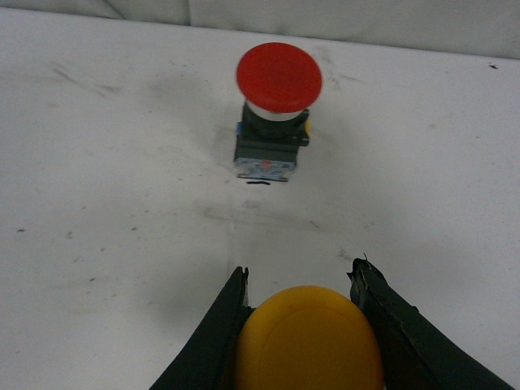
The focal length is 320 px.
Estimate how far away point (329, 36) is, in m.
0.250
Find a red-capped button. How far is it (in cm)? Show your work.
Location: (279, 77)
Edge pixels: (236, 77), (321, 77)
Span in the image = 321 - 236 = 85 px
Physical span: about 3.7 cm
Depth = focal length * physical span / span in the image = 320 * 3.7 / 85 = 13.9 cm
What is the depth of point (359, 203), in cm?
20.2
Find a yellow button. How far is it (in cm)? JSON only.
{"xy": [307, 339], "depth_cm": 7.5}
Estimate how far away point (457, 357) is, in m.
0.065
